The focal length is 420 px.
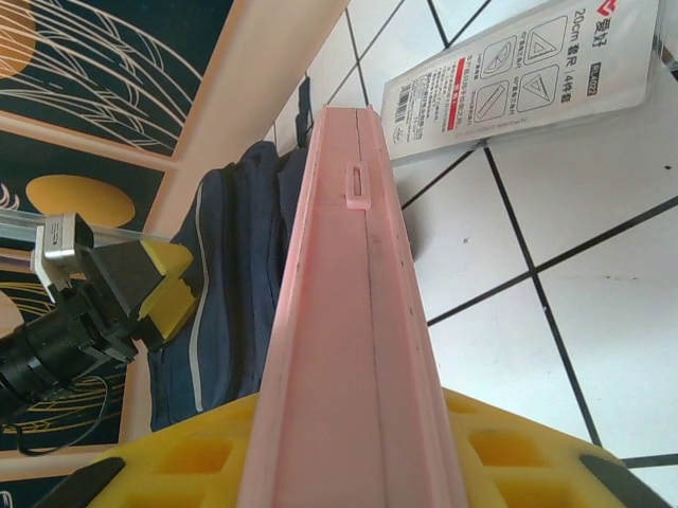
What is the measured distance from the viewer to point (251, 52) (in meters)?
0.560

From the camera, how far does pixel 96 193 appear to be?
77.2 centimetres

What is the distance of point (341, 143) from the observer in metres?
0.147

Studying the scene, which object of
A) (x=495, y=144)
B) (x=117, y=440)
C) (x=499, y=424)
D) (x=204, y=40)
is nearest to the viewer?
(x=499, y=424)

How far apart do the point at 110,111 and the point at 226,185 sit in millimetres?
363

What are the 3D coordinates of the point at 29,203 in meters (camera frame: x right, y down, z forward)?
(-0.577, -0.102, 0.771)

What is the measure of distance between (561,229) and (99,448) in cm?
79.7

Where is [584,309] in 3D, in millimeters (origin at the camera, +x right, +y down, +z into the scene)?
(125, 26, 211)

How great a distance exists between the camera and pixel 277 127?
2.051ft

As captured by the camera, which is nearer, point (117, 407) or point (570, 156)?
point (570, 156)

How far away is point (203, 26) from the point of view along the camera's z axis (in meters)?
0.524

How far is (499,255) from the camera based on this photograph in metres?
0.260

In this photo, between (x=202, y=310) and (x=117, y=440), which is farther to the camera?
(x=117, y=440)

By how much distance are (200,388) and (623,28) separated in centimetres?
37.7

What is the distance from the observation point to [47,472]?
2.178 ft

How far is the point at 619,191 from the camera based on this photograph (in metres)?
0.206

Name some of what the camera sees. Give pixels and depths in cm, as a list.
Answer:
- pink case (350, 318): 7.9 cm

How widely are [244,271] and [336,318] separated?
28.0 centimetres
